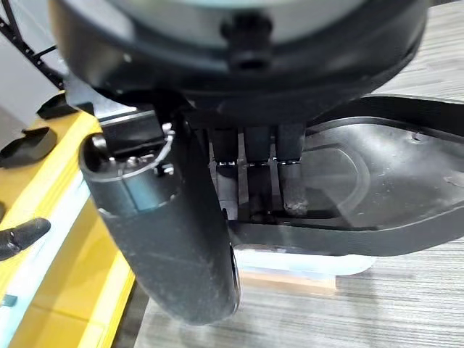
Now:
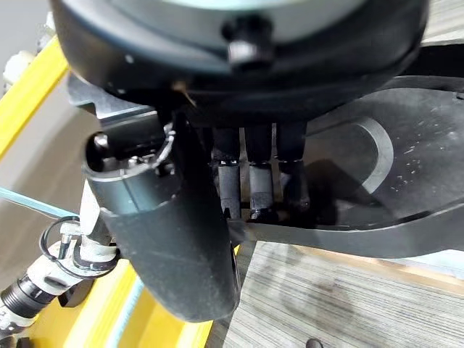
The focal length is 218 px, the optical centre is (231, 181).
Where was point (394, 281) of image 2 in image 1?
[276, 292]
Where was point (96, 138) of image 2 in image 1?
on the gripper
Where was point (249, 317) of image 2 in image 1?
out of view
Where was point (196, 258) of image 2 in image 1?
on the gripper
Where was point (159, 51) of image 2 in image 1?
moved
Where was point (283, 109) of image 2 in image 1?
on the gripper
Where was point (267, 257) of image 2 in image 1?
hidden
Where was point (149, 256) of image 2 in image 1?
on the gripper
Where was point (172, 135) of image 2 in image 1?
on the gripper
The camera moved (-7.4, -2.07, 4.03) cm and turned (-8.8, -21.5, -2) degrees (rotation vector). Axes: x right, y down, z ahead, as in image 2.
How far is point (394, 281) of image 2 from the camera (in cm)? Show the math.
Match in image 1: (276, 292)
Lens distortion: small
Without the rotation = (276, 292) rotated by (8.8, 21.5, 2) degrees = (362, 269)
Disparity in x = 362 - 394 = -32 px
Pixels from centre = 362 - 231 = 131 px
Depth = (focal length × move right - pixels from centre × move ahead) / disparity = (218 × (-7.4) - 131 × 4.03) / (-32) = (-1613.2 - 527.93) / (-32) = -2141.13 / (-32) = 66.9 cm
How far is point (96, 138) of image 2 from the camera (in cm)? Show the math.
Match in image 1: it moves with the camera, so can't triangulate
Depth ≈ 5.9 cm
